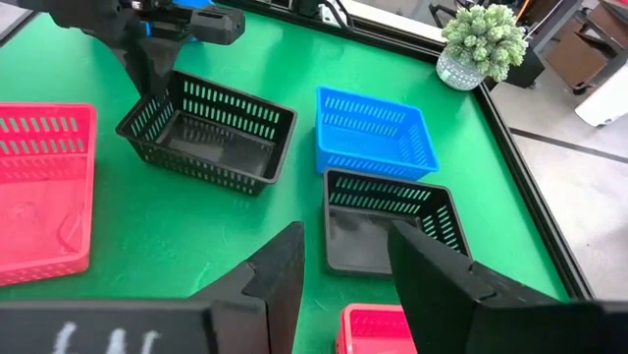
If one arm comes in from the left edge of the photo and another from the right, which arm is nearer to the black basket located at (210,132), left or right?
left
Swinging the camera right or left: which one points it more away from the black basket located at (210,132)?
right
